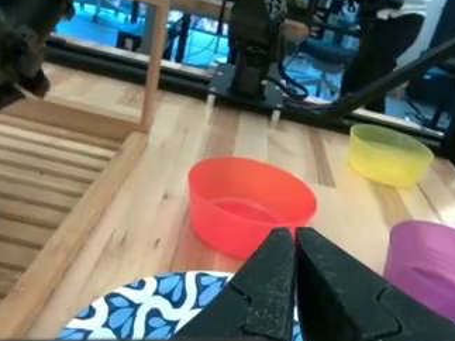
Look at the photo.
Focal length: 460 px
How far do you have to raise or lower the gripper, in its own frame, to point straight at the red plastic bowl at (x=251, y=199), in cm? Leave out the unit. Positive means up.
-13.6
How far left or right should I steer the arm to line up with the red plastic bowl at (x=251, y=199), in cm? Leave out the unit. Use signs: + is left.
1.1
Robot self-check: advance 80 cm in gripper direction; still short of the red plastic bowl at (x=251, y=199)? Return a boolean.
False
